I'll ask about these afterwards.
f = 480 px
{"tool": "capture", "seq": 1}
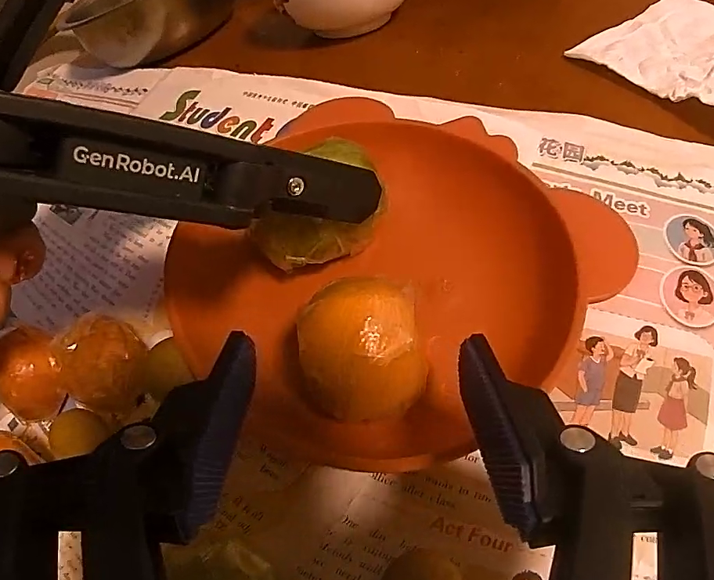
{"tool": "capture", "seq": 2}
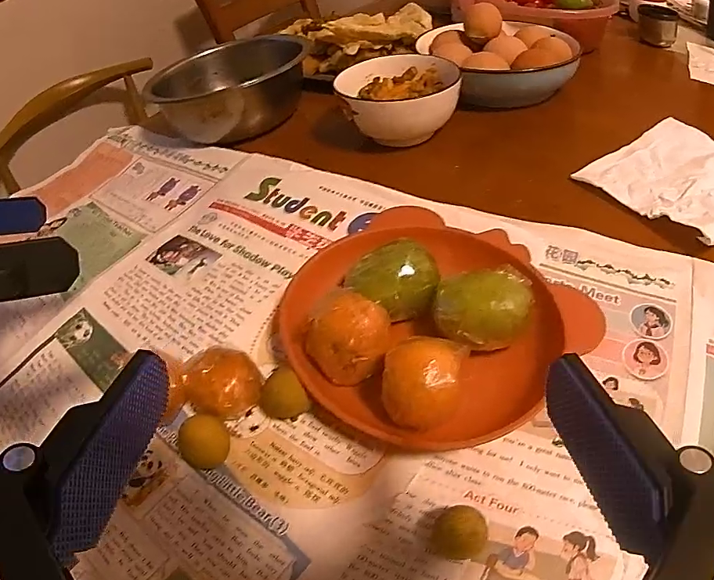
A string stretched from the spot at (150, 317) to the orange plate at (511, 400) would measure 23.1 cm.
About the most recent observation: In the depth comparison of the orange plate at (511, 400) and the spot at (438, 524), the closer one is the spot at (438, 524).
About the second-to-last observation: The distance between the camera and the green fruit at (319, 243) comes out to 17.2 cm.
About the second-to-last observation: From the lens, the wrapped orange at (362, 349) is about 12.6 cm away.
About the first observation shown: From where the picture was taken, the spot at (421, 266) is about 17.9 cm away.
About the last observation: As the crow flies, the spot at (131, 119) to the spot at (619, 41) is 113.3 cm.
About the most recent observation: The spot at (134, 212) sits 40.6 cm from the camera.
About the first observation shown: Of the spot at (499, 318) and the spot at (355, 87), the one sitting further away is the spot at (355, 87).
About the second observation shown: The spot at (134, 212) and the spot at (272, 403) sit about 27.2 cm from each other.
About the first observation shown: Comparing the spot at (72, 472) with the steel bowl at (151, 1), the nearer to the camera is the spot at (72, 472).
